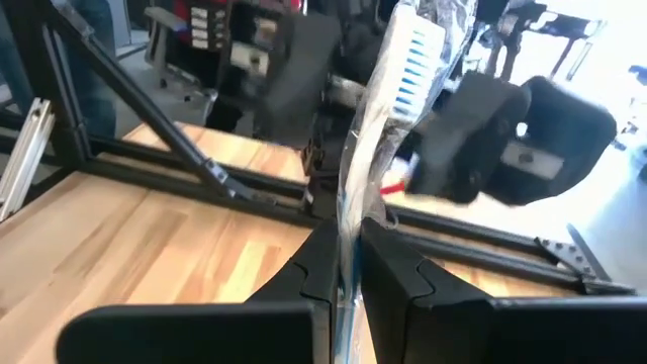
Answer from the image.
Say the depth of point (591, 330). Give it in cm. 3.5
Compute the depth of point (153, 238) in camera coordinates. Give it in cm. 39.5
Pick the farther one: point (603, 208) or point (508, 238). point (603, 208)
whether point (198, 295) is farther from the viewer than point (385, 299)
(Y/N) Y
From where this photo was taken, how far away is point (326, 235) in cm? 8.9
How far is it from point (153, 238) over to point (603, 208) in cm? 264.8
